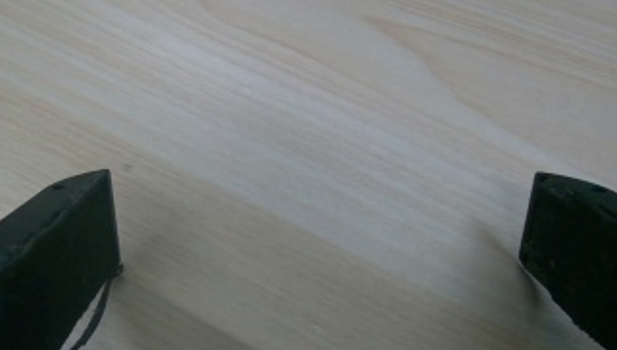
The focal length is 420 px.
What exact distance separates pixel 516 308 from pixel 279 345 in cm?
5.4

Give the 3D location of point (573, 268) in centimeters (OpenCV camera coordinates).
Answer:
(4.6, 1.6, 7.7)

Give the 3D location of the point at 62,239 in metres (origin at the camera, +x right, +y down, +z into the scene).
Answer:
(-0.039, 0.010, 0.063)

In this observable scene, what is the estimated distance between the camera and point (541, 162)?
0.11m

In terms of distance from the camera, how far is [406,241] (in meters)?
0.10

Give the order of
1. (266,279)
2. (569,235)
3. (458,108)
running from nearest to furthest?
(569,235)
(266,279)
(458,108)

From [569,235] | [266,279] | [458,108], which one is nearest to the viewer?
[569,235]

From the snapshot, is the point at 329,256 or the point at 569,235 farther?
the point at 329,256

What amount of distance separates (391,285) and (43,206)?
73 mm

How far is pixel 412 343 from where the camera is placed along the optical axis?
94 millimetres

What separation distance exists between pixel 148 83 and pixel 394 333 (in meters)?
0.09

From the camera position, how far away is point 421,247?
0.338 ft

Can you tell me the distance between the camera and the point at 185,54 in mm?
122

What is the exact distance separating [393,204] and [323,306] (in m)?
0.03

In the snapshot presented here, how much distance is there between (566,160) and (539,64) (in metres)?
0.03

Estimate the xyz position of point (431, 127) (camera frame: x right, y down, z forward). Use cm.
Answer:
(3.3, -1.3, 11.6)

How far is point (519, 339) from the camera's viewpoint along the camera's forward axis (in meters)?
0.10

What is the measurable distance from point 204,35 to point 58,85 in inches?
1.78

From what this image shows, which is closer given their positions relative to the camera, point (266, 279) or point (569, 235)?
point (569, 235)

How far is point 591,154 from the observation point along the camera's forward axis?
0.12 meters

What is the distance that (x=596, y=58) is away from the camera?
12.8 cm

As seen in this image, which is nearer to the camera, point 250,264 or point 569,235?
point 569,235

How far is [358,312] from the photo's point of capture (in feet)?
0.32
